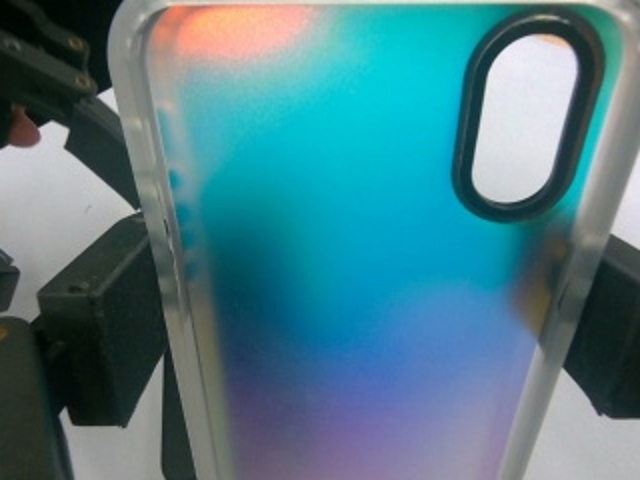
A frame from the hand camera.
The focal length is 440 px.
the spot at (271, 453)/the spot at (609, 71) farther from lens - The spot at (271, 453)
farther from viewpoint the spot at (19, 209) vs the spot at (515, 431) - The spot at (19, 209)
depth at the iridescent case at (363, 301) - 9 centimeters
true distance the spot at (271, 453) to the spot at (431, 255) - 7 centimeters
